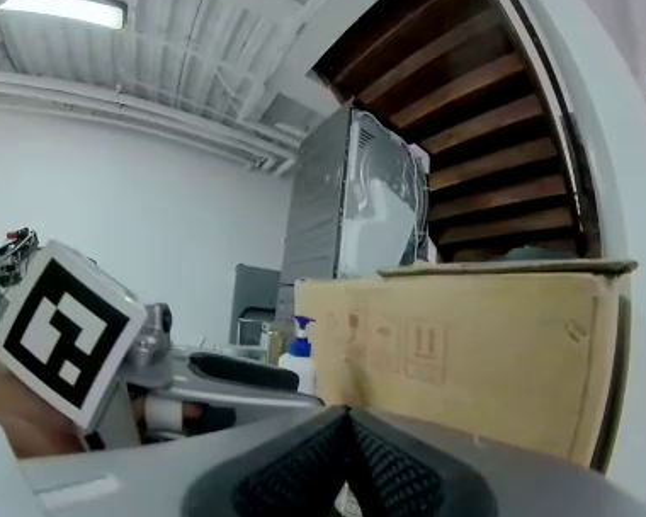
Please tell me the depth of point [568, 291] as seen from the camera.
14.4 centimetres

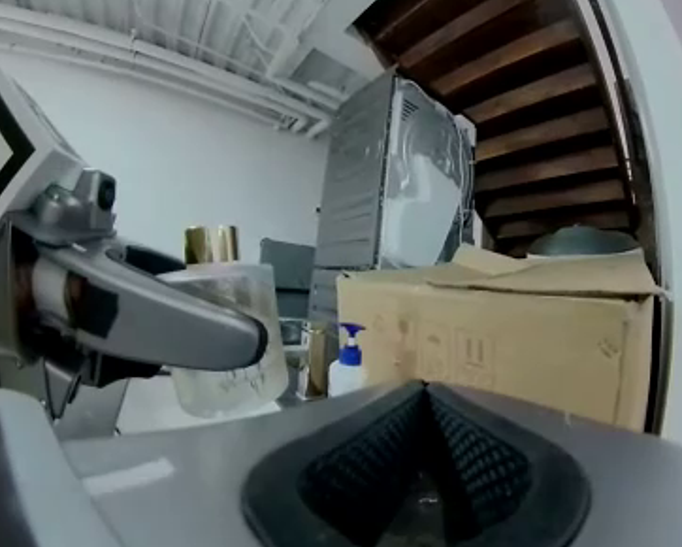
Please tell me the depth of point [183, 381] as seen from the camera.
13.4 centimetres

